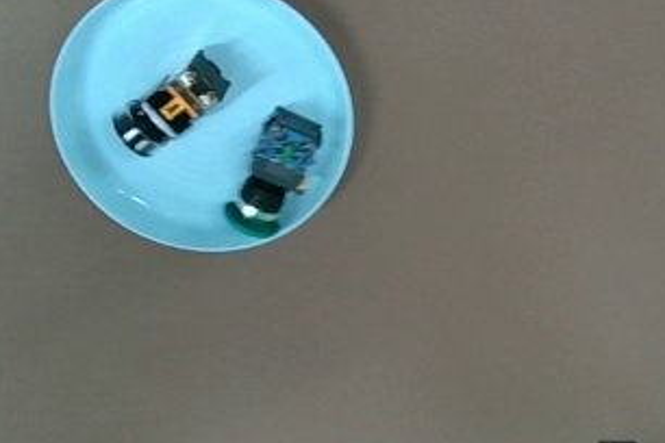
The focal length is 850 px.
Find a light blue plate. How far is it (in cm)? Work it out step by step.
Position in the image: (135, 40)
Edge pixels: (51, 112), (353, 112)
Apparent size = 353 − 51 = 302 px
True size ≈ 18.6 cm
Depth = focal length × true size / apparent size = 850 × 18.6 / 302 = 52.4 cm
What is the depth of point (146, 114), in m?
0.49
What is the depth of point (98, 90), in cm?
52.6
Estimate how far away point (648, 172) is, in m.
0.57
